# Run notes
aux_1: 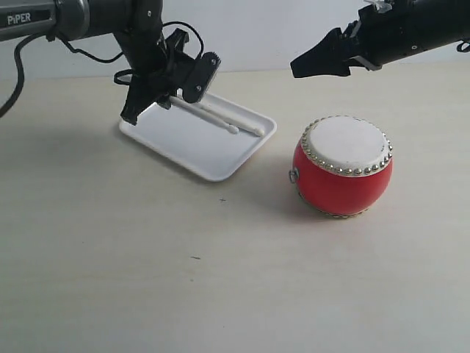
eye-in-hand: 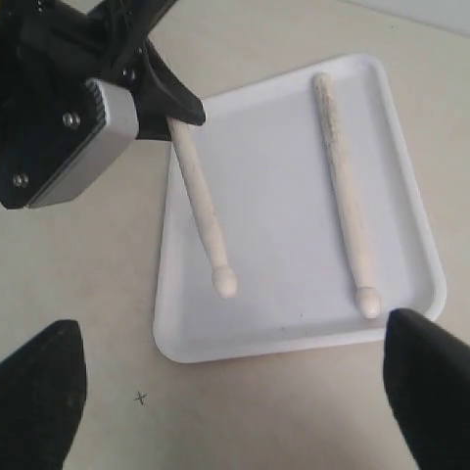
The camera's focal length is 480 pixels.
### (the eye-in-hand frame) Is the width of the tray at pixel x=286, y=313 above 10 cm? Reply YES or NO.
YES

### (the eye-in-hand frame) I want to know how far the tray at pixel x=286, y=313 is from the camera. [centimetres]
33.1 cm

